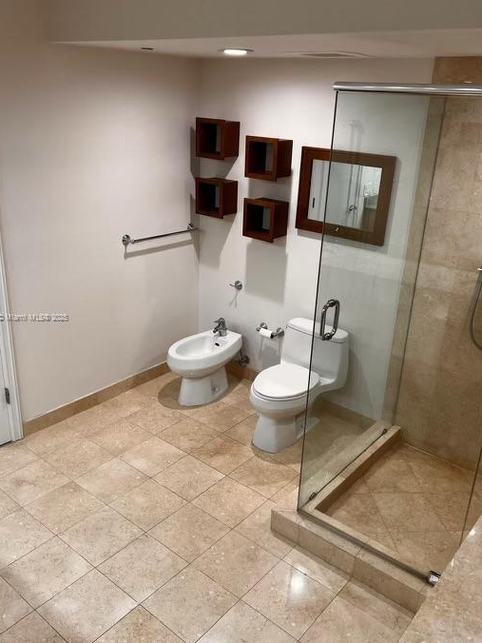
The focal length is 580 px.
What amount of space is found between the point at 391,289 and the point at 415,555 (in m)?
1.31

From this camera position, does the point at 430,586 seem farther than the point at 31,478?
No

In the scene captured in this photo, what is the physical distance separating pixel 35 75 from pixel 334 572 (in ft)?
9.54

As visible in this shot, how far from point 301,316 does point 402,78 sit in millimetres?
1550

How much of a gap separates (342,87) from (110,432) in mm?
2467

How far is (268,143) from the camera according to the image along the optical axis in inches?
139

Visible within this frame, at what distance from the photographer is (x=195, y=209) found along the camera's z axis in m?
4.17

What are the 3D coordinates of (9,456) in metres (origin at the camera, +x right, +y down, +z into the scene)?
(-1.36, 0.79, 3.39)

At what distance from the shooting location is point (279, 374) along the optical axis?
140 inches

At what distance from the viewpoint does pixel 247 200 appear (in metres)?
3.73

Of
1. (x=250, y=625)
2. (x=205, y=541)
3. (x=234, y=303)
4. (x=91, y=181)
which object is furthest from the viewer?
(x=234, y=303)

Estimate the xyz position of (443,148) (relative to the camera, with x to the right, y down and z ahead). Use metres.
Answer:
(0.99, -0.84, 2.82)

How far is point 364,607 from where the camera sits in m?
2.47

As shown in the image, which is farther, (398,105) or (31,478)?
(31,478)

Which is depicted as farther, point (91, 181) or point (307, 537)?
point (91, 181)

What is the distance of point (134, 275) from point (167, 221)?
17.9 inches

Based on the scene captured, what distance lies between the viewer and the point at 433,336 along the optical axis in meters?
3.14

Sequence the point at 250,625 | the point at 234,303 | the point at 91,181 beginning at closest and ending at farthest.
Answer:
the point at 250,625, the point at 91,181, the point at 234,303

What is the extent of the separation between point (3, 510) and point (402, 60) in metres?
3.09

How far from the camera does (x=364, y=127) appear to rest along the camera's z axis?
259 cm

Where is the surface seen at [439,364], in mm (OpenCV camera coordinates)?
(1063, 231, 3091)

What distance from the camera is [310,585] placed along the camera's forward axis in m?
2.58

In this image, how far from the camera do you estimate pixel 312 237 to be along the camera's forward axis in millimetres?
3635
